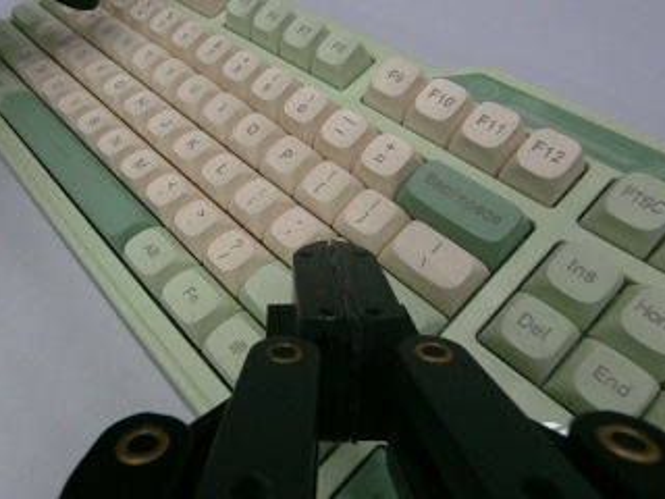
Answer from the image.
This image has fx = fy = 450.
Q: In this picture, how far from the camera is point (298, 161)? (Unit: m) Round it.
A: 0.16 m
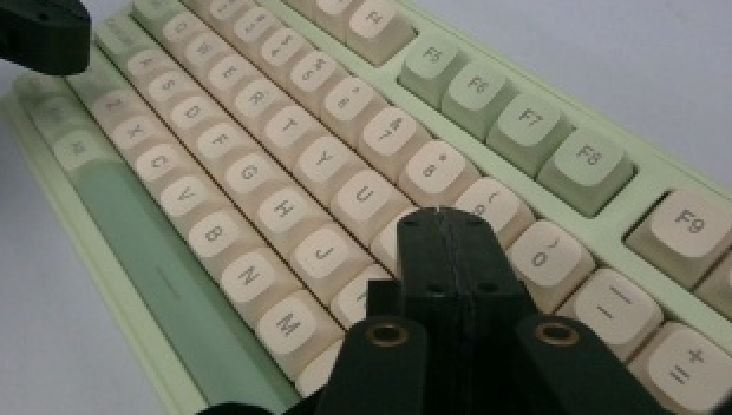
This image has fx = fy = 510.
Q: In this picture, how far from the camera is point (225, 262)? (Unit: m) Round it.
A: 0.15 m
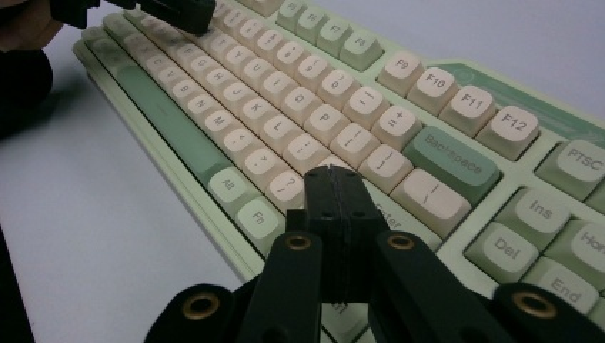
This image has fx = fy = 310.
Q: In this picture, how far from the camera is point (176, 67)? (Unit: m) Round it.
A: 0.20 m
